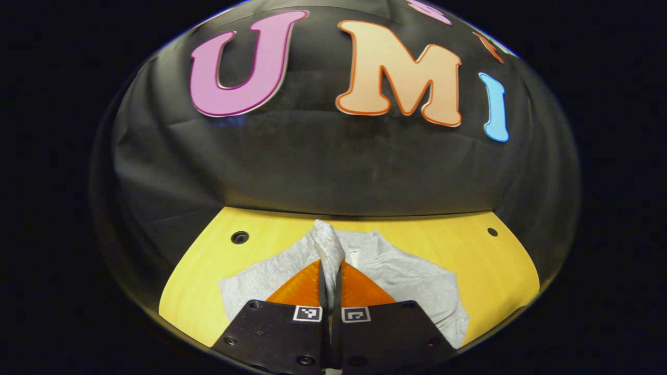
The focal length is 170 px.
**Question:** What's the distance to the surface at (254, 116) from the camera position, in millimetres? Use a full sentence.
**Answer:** The range from the camera to the surface at (254, 116) is 300 millimetres.

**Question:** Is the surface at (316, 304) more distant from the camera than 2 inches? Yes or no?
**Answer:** Yes.

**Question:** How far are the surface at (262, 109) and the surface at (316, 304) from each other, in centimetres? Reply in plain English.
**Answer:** Straight-line distance, the surface at (262, 109) to the surface at (316, 304): 37.2 centimetres.

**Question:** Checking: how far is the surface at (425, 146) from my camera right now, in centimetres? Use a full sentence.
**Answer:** The surface at (425, 146) sits 36.2 centimetres from the camera.

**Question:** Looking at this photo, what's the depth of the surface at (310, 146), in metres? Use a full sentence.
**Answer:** The surface at (310, 146) appears at a camera distance of 0.360 metres.

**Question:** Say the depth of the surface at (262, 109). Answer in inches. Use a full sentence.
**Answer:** Along the camera's viewing axis, the surface at (262, 109) is 11.5 inches out.

